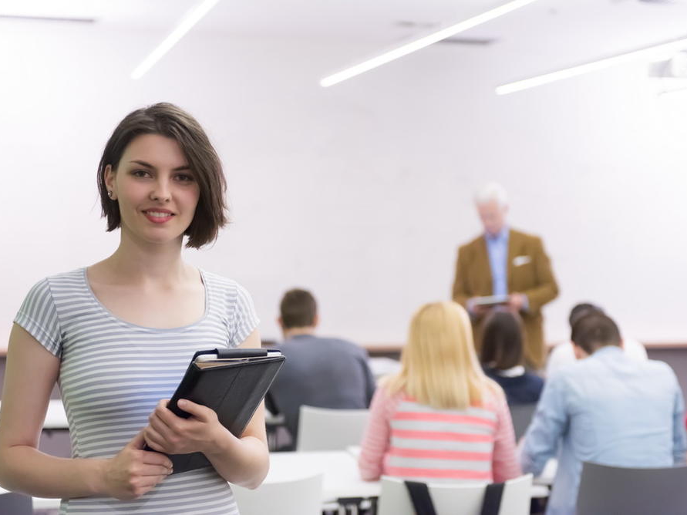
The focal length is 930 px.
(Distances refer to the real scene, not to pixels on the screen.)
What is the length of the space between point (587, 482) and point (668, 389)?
59 cm

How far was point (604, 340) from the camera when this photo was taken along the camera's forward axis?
3306mm

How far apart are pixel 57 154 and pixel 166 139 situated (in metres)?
1.94

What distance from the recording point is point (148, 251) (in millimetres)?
1488

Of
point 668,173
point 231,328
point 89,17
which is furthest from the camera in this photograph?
point 89,17

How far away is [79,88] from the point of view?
4477 millimetres

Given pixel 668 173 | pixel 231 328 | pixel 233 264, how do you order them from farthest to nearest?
pixel 233 264 > pixel 668 173 > pixel 231 328

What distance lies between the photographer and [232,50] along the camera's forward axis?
663 cm

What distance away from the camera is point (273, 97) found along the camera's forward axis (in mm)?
6793

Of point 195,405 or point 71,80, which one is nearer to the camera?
point 195,405

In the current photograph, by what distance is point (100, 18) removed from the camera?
18.5 feet

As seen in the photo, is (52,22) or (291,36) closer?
(52,22)

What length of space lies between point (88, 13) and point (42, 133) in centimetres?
258

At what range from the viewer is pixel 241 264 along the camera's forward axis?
6746 millimetres

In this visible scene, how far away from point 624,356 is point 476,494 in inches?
36.5

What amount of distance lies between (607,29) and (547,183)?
1423 mm

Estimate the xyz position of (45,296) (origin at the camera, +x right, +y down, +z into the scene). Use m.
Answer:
(-0.46, 0.06, 1.43)

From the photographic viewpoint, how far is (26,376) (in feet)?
4.58

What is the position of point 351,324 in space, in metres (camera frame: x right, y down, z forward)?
(0.06, 0.51, 7.03)

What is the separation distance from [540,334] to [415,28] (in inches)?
90.9

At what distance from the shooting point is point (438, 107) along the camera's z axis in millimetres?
7140

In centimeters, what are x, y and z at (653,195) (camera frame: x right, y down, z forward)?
(178, -36, 532)
